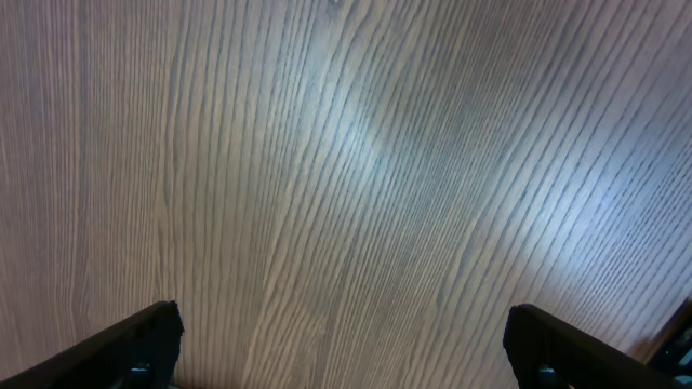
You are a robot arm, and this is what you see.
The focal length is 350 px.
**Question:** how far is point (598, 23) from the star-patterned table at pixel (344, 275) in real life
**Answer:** I can't find the star-patterned table in this picture.

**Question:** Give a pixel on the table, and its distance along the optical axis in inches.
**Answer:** (346, 162), 11.9 inches

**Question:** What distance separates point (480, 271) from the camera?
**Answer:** about 12.5 inches

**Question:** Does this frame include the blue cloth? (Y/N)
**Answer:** N

